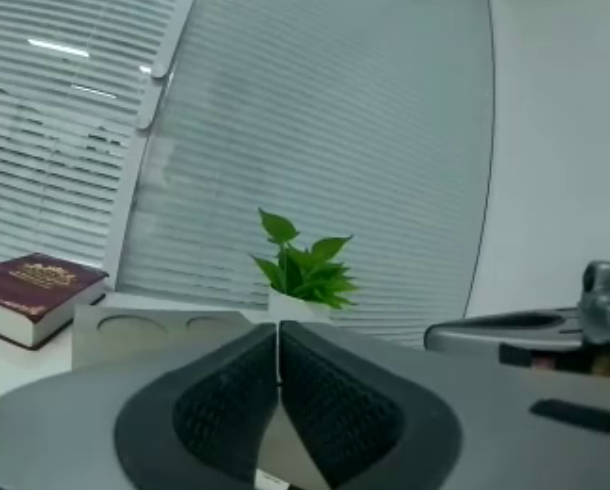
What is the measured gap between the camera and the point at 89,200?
437 millimetres

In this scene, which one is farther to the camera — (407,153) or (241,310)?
(407,153)

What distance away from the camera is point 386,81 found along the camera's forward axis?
2.195 feet

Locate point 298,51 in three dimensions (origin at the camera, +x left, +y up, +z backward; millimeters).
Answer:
(9, 438, -554)

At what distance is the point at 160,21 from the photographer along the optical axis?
415 mm

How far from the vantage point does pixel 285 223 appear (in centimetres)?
42.3

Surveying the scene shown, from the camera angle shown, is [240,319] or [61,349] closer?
[61,349]

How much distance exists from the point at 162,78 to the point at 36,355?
0.488 m

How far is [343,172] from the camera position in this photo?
25.80 inches

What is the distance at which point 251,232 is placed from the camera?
0.587m

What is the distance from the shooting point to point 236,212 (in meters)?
0.565

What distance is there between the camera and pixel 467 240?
2.977ft

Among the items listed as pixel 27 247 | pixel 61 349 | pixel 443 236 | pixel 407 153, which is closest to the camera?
pixel 61 349

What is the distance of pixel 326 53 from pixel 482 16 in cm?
86.1

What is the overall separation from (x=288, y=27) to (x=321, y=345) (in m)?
0.687

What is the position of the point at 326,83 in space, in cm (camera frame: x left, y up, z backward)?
(-5.6, 37.5, -59.7)

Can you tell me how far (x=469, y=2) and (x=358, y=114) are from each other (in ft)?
2.671

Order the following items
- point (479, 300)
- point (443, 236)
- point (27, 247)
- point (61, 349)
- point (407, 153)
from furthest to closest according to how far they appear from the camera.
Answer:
point (479, 300) → point (443, 236) → point (407, 153) → point (27, 247) → point (61, 349)

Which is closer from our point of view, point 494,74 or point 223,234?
point 223,234

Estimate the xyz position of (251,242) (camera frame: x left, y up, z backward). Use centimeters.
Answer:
(11.2, 0.5, -59.0)

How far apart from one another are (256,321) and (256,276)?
10.3cm

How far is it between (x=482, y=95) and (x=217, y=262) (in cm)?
105.2

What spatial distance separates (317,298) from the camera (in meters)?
0.431
